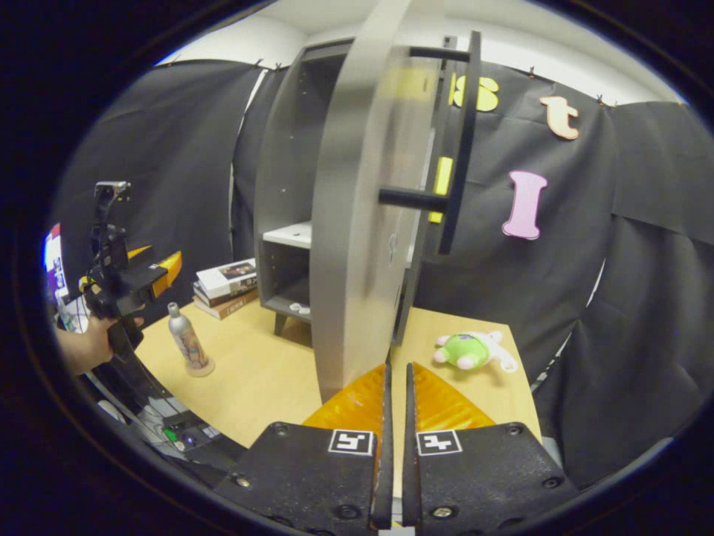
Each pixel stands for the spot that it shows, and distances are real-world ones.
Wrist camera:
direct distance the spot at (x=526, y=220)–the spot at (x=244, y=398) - 1.08 m
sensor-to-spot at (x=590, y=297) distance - 0.67 m
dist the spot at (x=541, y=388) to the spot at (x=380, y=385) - 1.47 m
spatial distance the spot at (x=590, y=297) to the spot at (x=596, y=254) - 0.23 m
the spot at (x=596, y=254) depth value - 0.61 m
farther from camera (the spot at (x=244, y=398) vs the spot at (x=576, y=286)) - The spot at (x=576, y=286)
